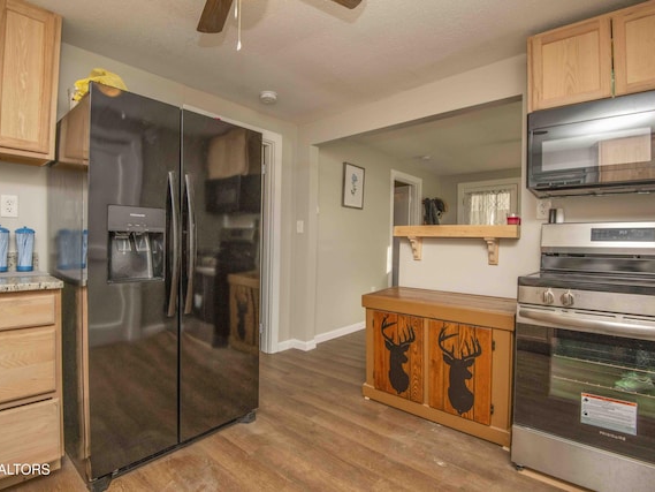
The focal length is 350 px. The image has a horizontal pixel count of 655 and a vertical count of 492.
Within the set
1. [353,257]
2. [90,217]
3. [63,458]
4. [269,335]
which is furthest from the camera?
[353,257]

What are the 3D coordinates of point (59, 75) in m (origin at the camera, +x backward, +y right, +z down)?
(-2.04, -1.62, -1.03)

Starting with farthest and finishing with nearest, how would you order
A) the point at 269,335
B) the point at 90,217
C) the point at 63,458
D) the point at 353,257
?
the point at 353,257 > the point at 269,335 > the point at 63,458 > the point at 90,217

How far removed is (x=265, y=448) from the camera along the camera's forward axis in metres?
1.90

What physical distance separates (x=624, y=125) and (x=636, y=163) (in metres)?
0.20

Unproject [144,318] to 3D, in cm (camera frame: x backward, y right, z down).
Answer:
(-168, -90, 36)

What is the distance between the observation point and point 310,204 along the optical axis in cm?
357

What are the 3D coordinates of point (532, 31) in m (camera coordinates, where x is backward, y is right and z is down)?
(-2.04, 1.16, -1.22)

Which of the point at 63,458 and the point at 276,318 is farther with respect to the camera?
the point at 276,318

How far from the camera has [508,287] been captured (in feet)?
7.95

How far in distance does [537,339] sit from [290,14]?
6.84 ft

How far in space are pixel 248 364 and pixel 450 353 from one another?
1243 mm

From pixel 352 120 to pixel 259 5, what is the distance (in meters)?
1.54

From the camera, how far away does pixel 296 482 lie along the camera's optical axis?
5.42ft

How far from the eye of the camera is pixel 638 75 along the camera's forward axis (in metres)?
1.71

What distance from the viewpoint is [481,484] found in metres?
1.68

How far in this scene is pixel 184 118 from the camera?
1.80m

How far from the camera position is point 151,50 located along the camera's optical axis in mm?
2206

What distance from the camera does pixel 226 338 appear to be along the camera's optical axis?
202 cm

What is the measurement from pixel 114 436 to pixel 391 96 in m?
2.93

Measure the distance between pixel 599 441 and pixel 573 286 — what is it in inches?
27.1

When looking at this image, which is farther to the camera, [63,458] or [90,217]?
[63,458]

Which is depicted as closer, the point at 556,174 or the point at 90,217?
the point at 90,217
